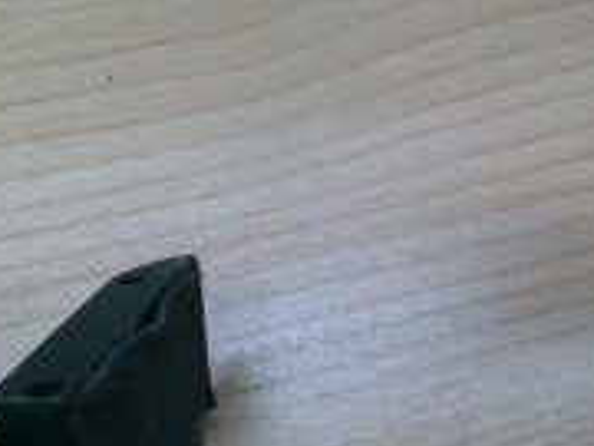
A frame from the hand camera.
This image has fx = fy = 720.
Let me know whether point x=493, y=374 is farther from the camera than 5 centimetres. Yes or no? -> Yes
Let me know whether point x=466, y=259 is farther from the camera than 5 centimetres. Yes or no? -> Yes
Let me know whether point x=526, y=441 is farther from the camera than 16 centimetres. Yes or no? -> No
